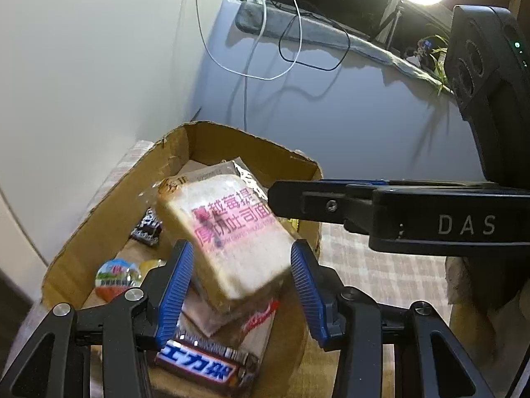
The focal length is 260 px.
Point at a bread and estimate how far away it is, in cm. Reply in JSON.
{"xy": [237, 236], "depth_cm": 18.1}
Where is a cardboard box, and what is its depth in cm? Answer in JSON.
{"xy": [206, 142], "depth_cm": 31.4}
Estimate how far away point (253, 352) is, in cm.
17.1
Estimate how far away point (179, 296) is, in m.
0.092
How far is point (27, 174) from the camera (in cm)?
14.6
